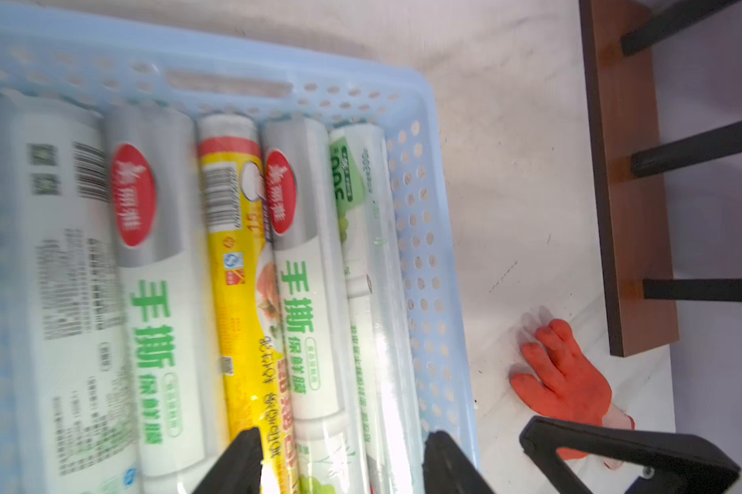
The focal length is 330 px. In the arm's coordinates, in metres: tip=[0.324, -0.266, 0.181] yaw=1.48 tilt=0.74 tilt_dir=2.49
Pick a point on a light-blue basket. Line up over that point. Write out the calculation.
Light-blue basket: pixel (190, 55)
Where the gripper would land: (263, 375)
Error right in the picture ≈ -0.051 m
Error up in the picture ≈ 0.149 m
Picture right, in the arm's axes = (cos(yaw), sin(yaw)) = (cos(1.48), sin(1.48)) = (0.091, 0.996)
Picture up, in the arm's axes = (-sin(yaw), cos(yaw)) = (-0.996, 0.091)
Move = error right · picture right + error up · picture up = -0.051 · (0.091, 0.996) + 0.149 · (-0.996, 0.091) = (-0.153, -0.037) m
New position = tip + move = (0.324, -0.266) + (-0.153, -0.037) = (0.171, -0.303) m
Distance to move = √((-0.153)² + (-0.037)²) = 0.157 m
Lined up before the move (within 0.02 m)? 0.157 ≥ 0.02, so no
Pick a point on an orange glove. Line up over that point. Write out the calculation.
Orange glove: pixel (567, 376)
Where the gripper would land: (263, 375)
Error right in the picture ≈ 0.338 m
Error up in the picture ≈ -0.030 m
Picture right, in the arm's axes = (cos(yaw), sin(yaw)) = (cos(1.48), sin(1.48)) = (0.091, 0.996)
Picture up, in the arm's axes = (-sin(yaw), cos(yaw)) = (-0.996, 0.091)
Move = error right · picture right + error up · picture up = 0.338 · (0.091, 0.996) + (-0.030) · (-0.996, 0.091) = (0.061, 0.334) m
New position = tip + move = (0.324, -0.266) + (0.061, 0.334) = (0.385, 0.068) m
Distance to move = √(0.061² + 0.334²) = 0.340 m
Lined up before the move (within 0.02 m)? 0.340 ≥ 0.02, so no
